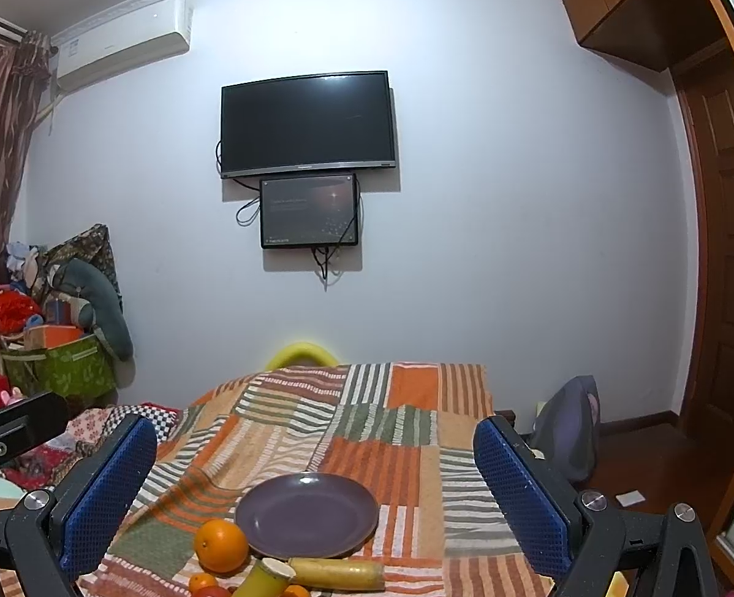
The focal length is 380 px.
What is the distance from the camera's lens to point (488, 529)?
40.8 cm

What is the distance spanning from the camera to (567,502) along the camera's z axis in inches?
2.90

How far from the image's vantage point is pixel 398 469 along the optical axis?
0.586 meters

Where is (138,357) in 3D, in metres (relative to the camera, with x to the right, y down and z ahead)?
(-1.114, 0.285, 1.599)

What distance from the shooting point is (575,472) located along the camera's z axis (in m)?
1.283

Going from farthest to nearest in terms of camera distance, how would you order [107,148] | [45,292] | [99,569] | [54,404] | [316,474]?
[107,148], [45,292], [316,474], [99,569], [54,404]

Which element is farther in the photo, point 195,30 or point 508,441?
point 195,30

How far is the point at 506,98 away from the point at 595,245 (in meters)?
0.775

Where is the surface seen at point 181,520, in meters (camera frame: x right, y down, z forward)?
(-0.253, 0.315, 0.420)

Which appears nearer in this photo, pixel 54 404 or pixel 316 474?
pixel 54 404

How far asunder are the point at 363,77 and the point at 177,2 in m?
1.036

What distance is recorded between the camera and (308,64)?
1.455 m

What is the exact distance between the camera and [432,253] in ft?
5.091

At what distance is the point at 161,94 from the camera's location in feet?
4.784

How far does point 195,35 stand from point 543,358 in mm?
2289

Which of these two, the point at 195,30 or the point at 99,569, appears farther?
the point at 195,30

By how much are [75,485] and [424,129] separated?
1.654 meters

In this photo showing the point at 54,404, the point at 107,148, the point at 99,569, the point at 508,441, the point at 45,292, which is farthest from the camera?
the point at 107,148

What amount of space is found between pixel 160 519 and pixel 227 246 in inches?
51.19

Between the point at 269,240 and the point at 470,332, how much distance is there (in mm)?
919

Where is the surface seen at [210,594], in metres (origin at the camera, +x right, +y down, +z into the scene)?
(-0.140, 0.286, 0.259)

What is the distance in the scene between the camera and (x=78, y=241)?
4.612ft

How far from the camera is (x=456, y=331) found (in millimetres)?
1588
